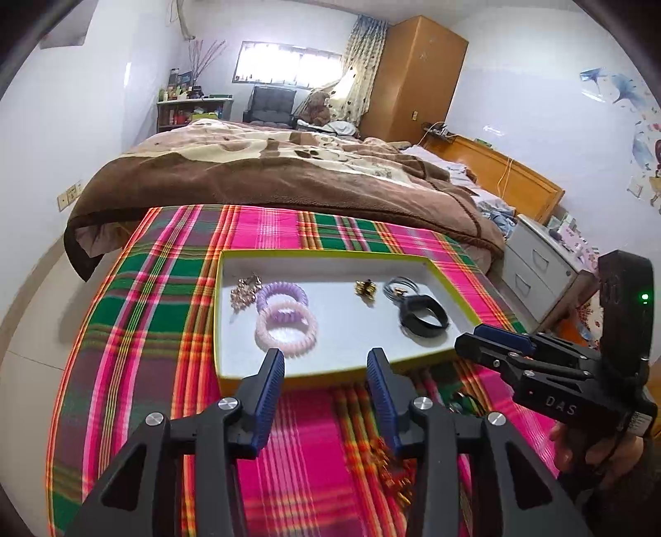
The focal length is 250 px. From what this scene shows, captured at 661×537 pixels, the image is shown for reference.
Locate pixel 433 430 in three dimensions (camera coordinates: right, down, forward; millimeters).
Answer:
(32, 43, 63)

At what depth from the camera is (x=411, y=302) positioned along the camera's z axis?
282mm

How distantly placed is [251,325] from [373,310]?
0.134 meters

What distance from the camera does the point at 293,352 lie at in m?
0.215

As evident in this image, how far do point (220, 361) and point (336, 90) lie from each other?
9.863 feet

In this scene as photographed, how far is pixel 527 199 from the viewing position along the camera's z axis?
1.109 m

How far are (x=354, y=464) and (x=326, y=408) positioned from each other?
0.051 meters

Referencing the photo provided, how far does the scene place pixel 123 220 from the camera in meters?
0.541

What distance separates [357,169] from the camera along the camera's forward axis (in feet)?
3.356

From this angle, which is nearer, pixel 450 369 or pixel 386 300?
pixel 450 369

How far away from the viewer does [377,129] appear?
6.974ft

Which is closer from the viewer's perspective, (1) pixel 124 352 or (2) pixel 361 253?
(1) pixel 124 352

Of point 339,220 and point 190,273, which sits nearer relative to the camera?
point 190,273

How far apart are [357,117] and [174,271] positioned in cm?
290.8

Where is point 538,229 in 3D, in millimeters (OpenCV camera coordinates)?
(911, -257, 793)

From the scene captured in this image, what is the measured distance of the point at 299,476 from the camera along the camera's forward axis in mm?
140

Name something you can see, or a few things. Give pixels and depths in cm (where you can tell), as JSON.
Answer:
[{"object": "plaid tabletop", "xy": [124, 310], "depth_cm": 19.4}, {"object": "small gold charm", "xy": [364, 289], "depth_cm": 29.3}, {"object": "yellow-edged tray", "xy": [330, 258], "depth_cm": 30.1}, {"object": "pink coil band", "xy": [285, 326]}, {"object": "black band", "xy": [423, 318]}]

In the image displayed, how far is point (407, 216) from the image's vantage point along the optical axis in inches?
31.25
